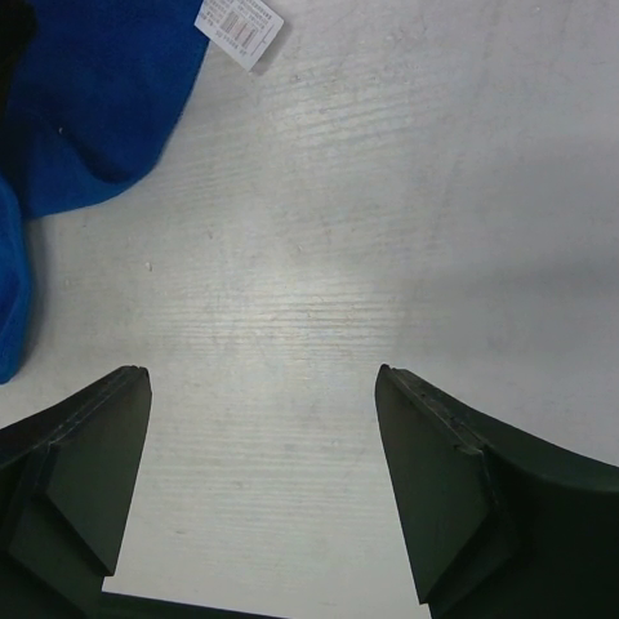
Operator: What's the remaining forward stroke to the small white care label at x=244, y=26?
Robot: 15.3 centimetres
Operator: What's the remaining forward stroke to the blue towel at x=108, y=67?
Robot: 16.2 centimetres
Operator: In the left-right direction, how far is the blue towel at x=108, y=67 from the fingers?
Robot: left by 7.1 centimetres
